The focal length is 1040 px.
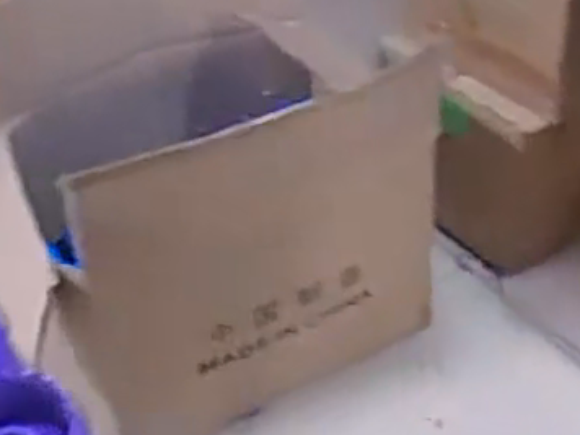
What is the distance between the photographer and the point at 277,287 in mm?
1401

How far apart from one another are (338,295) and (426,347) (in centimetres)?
20.7

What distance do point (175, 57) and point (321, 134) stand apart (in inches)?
16.98

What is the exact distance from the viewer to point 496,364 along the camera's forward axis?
1559 mm

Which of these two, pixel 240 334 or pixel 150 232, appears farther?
pixel 240 334

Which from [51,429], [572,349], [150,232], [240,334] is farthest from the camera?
[572,349]

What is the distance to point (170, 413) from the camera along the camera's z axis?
1457 millimetres

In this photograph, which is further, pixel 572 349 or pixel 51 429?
pixel 572 349

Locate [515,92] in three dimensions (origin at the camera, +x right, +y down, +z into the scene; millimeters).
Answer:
(352, -195, 1600)

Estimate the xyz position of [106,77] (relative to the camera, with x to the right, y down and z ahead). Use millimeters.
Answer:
(-279, -214, 1587)

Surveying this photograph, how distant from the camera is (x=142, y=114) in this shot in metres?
1.64

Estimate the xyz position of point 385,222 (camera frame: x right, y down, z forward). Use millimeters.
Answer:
(129, 6, 1411)

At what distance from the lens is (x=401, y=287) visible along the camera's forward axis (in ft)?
5.02

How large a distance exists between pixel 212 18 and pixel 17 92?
0.31 m

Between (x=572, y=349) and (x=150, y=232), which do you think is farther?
(x=572, y=349)

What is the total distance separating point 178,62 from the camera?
5.202 feet

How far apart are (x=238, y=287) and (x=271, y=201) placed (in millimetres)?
148

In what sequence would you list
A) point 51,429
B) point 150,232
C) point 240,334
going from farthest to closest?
point 240,334 → point 150,232 → point 51,429

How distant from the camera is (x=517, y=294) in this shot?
166.7 centimetres

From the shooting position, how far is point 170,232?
49.66 inches

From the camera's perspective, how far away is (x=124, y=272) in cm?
127.8

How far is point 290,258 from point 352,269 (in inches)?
4.44

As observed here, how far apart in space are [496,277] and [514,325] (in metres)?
0.11
